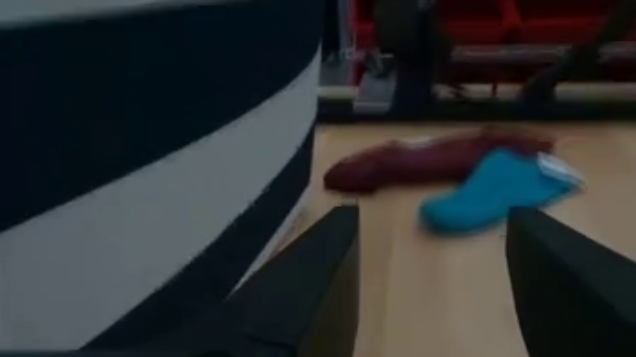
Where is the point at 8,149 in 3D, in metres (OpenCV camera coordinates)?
(-0.097, -0.010, 0.195)

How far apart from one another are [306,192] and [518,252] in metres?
0.465

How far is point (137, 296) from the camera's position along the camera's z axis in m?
0.281

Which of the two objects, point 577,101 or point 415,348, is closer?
point 415,348

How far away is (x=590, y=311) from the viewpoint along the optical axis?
72 millimetres

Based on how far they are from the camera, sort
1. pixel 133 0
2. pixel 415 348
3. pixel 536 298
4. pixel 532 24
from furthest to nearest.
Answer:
pixel 532 24
pixel 415 348
pixel 133 0
pixel 536 298

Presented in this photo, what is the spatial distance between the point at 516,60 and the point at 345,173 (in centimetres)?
154.3

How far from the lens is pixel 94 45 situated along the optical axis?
0.210m

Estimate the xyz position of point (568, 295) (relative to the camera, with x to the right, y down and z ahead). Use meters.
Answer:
(0.034, 0.016, 0.078)

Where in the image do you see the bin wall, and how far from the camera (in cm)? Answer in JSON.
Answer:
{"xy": [45, 112], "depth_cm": 20.2}

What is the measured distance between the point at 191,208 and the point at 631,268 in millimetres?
257

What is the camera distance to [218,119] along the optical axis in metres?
0.308

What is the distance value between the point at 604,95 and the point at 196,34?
0.681 meters

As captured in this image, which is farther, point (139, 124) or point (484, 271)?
point (484, 271)

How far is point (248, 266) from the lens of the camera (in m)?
0.418

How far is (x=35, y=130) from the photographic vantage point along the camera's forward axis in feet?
0.658

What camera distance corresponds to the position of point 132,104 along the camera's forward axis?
237 mm

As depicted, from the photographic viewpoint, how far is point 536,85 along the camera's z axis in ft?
2.411
